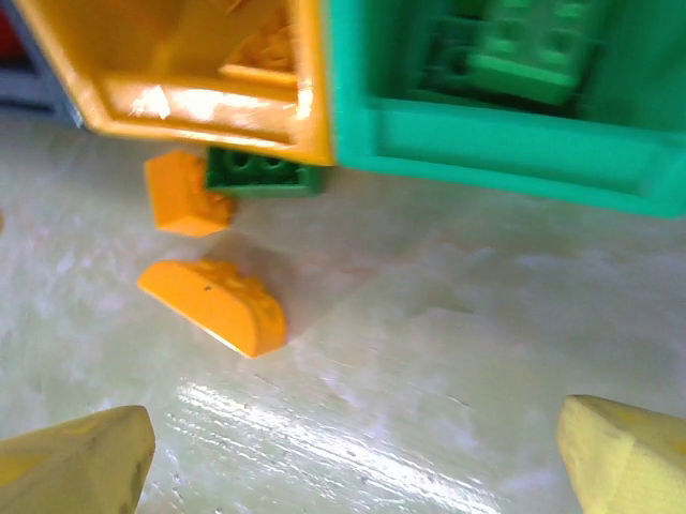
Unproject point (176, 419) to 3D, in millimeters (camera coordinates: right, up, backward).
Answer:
(-85, -81, -208)

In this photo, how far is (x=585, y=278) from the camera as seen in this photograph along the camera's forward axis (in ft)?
0.547

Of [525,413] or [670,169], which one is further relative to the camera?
[525,413]

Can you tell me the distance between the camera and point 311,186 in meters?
0.179

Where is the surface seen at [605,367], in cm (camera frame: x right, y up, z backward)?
(10.2, -4.4, -16.3)

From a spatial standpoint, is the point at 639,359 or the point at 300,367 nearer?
the point at 639,359

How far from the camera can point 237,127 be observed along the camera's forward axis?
16.7 centimetres

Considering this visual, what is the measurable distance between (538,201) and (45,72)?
0.215 m

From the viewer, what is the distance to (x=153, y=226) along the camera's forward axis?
218 millimetres

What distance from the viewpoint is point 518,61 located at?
13.4cm

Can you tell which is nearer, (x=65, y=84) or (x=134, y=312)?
(x=65, y=84)

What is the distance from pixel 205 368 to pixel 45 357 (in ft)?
0.331

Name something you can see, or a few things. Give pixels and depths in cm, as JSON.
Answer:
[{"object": "small orange block", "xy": [184, 193], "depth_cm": 17.8}, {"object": "green rectangular bin", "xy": [504, 139], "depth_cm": 13.7}, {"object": "dark green studded brick", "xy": [263, 171], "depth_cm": 18.2}]

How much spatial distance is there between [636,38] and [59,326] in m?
0.309

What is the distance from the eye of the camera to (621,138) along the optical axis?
12.6cm

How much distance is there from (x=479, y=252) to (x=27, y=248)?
0.248 metres

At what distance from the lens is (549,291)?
0.557 feet

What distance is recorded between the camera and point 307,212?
19.8 cm
